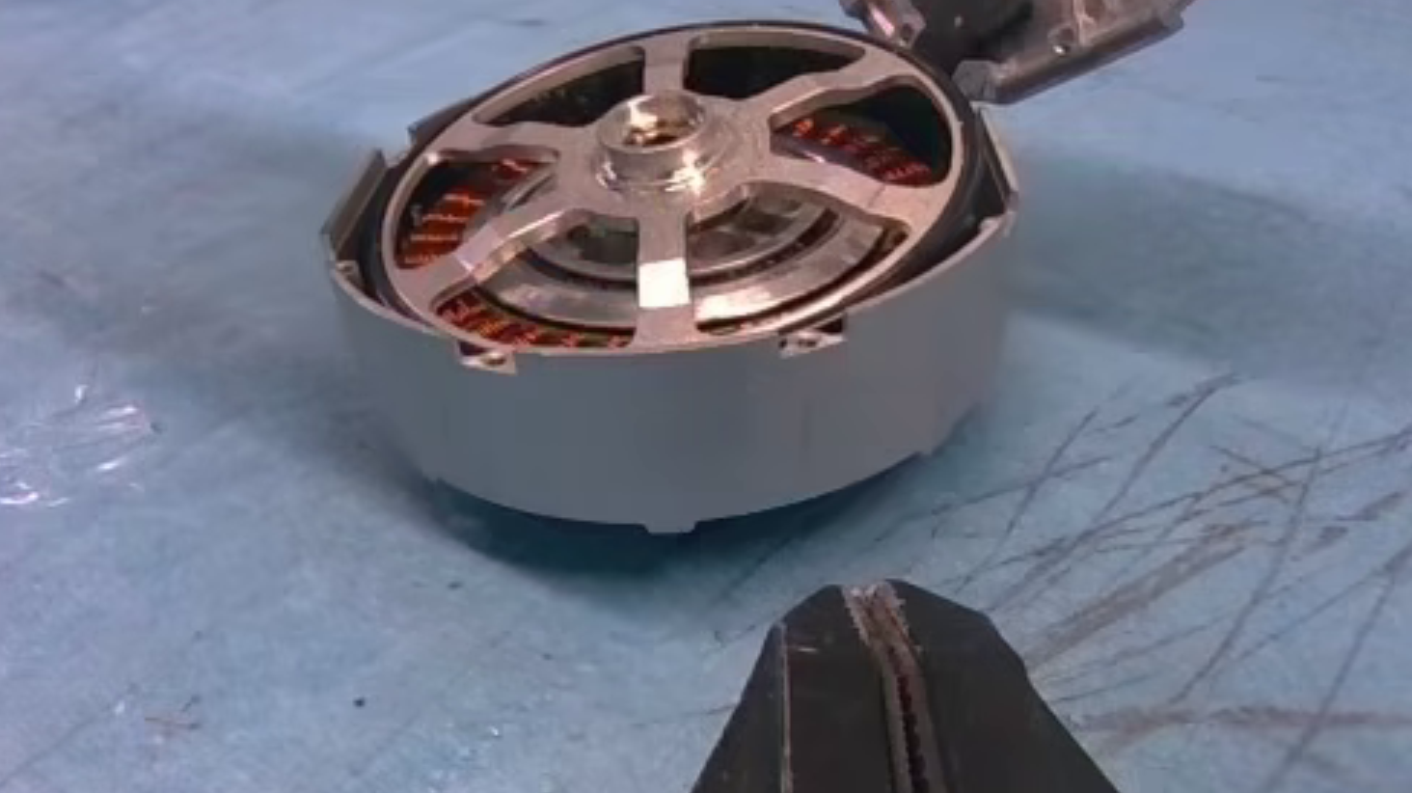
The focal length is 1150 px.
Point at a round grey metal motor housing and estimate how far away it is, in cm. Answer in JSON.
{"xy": [672, 282], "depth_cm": 13.8}
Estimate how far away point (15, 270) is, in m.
0.23
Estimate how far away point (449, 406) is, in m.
0.14
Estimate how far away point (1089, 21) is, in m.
0.16
